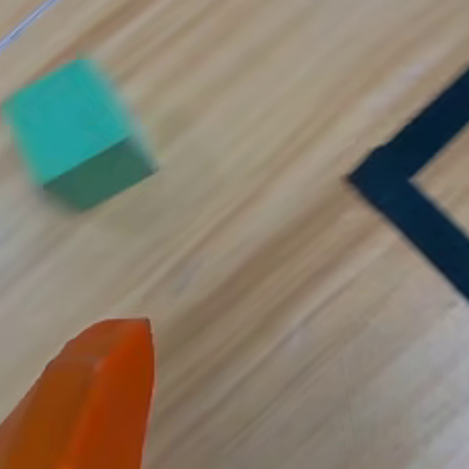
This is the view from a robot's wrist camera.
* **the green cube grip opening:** 0.043 m
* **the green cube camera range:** 0.307 m
